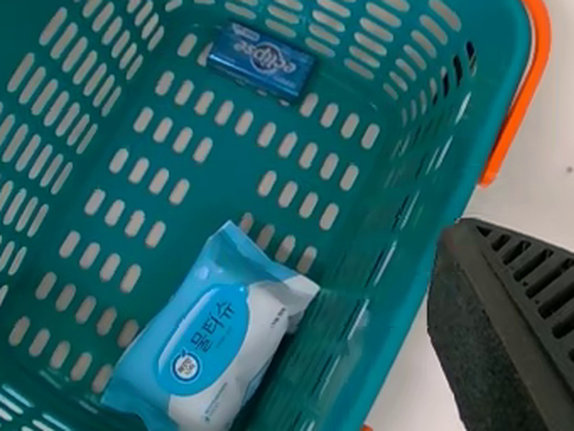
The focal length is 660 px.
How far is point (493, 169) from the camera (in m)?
0.30
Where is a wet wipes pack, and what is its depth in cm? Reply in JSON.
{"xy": [211, 342], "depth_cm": 43.3}
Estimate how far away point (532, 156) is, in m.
0.37
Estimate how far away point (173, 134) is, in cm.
52.0
